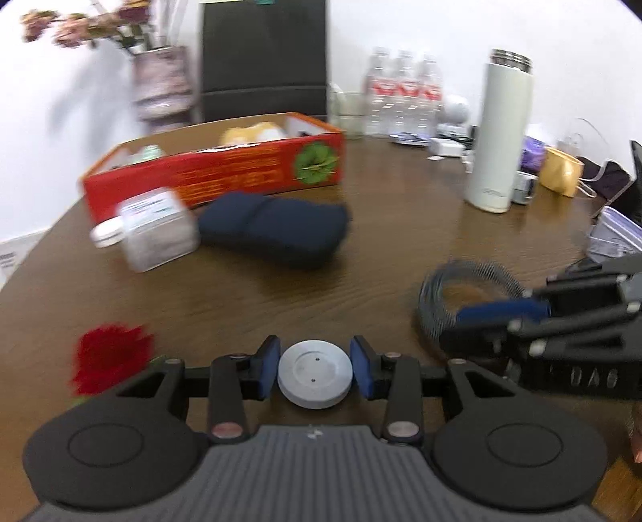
1. How far would I have to move to get from point (388, 217) to point (274, 41) in a straight line?
(1) 0.414 meters
(2) 1.023 meters
(3) 0.651 meters
(1)
2. What's the distance between point (113, 268) and point (144, 42)?
(1) 0.268 meters
(2) 0.786 meters
(3) 0.459 meters
(3)
3. Range to point (328, 63)?
(1) 0.460 meters
(2) 0.885 meters
(3) 0.239 meters
(4) 0.124 meters
(1)
4. Relative to point (113, 268), how far back does point (413, 71) sit?
(1) 0.081 meters
(2) 0.324 meters
(3) 0.040 meters
(4) 0.162 meters
(2)
5. What is the distance between the camera and point (440, 183)?
(1) 0.397 meters
(2) 0.815 meters
(1)
6. What's the spatial distance between point (328, 63) and point (413, 71)?
(1) 0.084 meters
(2) 0.142 meters
(3) 0.239 meters
(4) 0.402 meters
(3)
7. Let me know the depth of point (144, 42).
(1) 0.638 meters
(2) 0.364 meters
(2)
